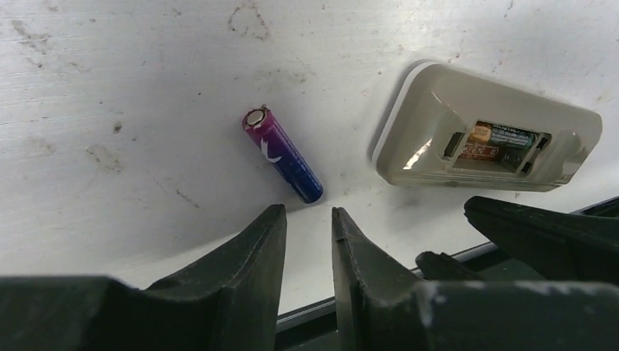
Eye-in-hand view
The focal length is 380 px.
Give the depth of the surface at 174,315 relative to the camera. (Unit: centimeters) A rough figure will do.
5 centimeters
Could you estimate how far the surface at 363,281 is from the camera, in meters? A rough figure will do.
0.07 meters
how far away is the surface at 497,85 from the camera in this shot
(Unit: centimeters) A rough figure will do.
14 centimeters
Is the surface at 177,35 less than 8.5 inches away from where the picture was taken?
Yes
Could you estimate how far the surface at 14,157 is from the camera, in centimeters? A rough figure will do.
10 centimeters
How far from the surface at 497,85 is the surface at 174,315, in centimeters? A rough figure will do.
14 centimeters
